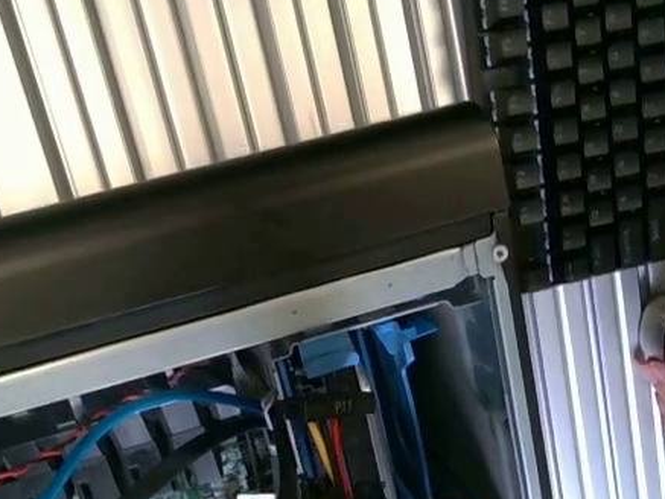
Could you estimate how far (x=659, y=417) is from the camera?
1.366 feet

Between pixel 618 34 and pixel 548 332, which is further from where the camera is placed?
pixel 548 332

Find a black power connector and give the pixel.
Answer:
(326,402)

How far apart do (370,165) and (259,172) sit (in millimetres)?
30

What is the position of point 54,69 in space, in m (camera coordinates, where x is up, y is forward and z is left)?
(0.091, 0.297, 0.141)

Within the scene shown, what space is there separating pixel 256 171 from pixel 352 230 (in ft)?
0.099

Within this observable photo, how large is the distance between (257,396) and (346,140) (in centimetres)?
11.5

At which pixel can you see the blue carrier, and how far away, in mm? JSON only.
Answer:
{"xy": [394, 361], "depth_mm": 216}

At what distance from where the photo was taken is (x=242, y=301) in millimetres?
160

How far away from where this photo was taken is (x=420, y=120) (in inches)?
6.77

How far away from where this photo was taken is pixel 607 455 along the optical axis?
41.1 centimetres

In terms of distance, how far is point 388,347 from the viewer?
8.18 inches

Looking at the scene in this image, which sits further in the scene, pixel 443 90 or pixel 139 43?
pixel 443 90

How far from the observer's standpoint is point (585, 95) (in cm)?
33.2

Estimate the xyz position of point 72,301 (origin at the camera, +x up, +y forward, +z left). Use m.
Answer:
(-0.013, 0.149, 0.067)

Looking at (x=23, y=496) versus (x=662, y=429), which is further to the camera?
(x=662, y=429)

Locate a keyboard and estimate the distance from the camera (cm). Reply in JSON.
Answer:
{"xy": [592, 85], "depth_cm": 33.3}

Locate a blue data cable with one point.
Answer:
(58, 484)

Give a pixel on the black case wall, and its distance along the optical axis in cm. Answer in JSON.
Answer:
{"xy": [145, 270], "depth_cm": 15.2}

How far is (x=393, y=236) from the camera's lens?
0.166 m

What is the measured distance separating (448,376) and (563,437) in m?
0.208

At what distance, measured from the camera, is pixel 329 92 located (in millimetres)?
330
